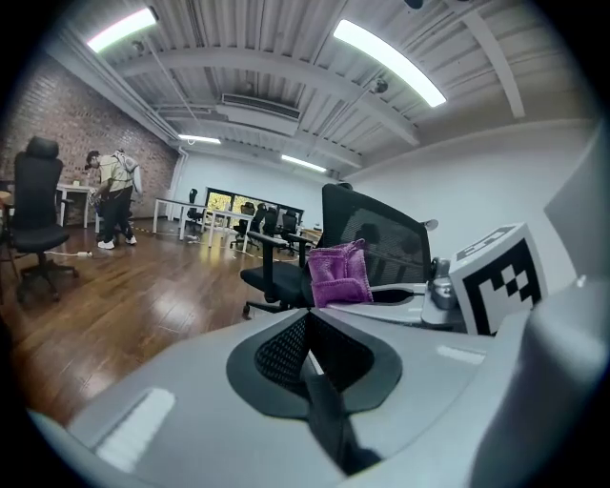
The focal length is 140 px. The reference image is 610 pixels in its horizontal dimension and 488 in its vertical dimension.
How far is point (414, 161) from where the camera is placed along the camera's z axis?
2007mm

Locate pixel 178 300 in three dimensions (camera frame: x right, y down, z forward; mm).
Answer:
(-1071, 515, 936)

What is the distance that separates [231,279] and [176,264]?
779 mm

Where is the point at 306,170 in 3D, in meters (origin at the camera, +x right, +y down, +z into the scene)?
(0.042, -2.230, 4.319)

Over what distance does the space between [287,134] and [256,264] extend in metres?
2.785

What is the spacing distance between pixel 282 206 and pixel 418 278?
4.688m

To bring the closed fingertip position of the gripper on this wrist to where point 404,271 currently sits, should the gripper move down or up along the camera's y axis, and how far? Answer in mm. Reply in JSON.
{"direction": "down", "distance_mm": 39}

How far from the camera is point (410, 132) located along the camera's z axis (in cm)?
167.6

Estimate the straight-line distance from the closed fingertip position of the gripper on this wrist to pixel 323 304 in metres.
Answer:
0.052

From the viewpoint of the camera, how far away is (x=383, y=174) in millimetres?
2750

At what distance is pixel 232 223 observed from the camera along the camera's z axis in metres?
4.481

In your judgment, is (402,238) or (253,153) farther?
(253,153)

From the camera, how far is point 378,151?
279.4 centimetres

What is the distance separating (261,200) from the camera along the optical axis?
179.96 inches

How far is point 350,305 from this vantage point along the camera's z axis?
0.437 feet

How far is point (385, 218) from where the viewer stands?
39.2 cm

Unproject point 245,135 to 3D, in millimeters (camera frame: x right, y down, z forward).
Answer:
(-1664, -2915, 3338)

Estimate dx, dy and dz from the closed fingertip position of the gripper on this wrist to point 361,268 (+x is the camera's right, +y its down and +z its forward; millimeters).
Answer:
(56, -21, 46)

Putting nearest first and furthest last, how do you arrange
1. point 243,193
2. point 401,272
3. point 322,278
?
point 322,278
point 401,272
point 243,193

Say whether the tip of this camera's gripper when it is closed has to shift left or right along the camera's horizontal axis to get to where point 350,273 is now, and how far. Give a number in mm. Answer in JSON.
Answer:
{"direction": "right", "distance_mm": 44}

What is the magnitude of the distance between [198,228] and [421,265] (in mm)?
5109

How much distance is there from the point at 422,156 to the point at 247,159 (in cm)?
436.4

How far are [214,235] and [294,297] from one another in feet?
12.237

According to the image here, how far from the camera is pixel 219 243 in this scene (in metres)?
2.993

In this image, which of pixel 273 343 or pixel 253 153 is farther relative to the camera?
pixel 253 153

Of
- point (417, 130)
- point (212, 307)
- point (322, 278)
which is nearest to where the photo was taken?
point (322, 278)

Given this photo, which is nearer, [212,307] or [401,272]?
[401,272]
